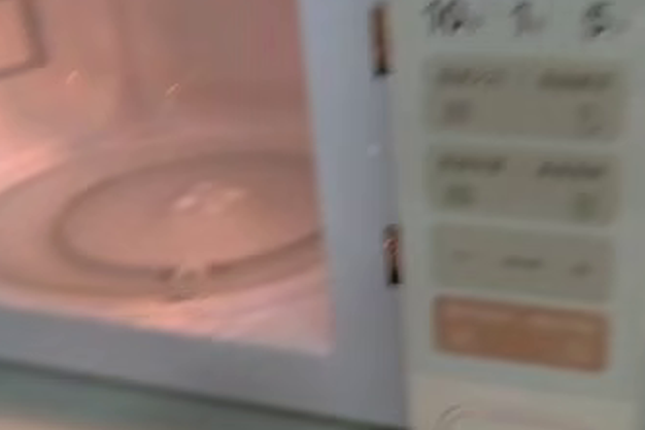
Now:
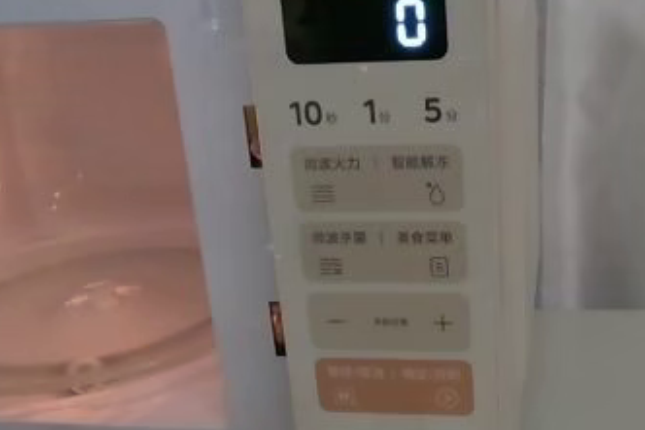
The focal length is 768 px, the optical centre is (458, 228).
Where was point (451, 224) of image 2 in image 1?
[604, 157]
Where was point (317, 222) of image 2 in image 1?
[448, 144]
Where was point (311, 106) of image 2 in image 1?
[451, 8]
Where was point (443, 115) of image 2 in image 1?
[609, 27]
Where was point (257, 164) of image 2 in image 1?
[385, 71]
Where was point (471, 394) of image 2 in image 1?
[604, 350]
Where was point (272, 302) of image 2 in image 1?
[390, 226]
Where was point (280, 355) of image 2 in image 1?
[393, 284]
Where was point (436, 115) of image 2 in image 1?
[599, 27]
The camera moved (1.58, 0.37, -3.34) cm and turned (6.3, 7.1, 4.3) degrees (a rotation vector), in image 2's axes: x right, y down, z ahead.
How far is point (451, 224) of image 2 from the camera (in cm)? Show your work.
In image 1: (604, 157)
Lens distortion: small
With the camera's turn undone = (604, 157) rotated by (-6.3, -7.1, -4.3) degrees = (504, 235)
Parallax in x = 504 - 451 = 53 px
Pixels from centre = 504 - 458 = 46 px
Depth = (focal length · move right - pixels from centre · move ahead) / parallax = (768 · 1.58 - 46 · (-3.34)) / 53 = (1213.44 - (-153.64)) / 53 = 1367.08 / 53 = 25.8 cm
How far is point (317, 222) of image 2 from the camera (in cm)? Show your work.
In image 1: (448, 144)
Lens distortion: small
With the camera's turn undone = (448, 144) rotated by (-6.3, -7.1, -4.3) degrees = (349, 233)
Parallax in x = 349 - 317 = 32 px
Pixels from centre = 349 - 458 = -109 px
Depth = (focal length · move right - pixels from centre · move ahead) / parallax = (768 · 1.58 - (-109) · (-3.34)) / 32 = (1213.44 - 364.06) / 32 = 849.38 / 32 = 26.5 cm
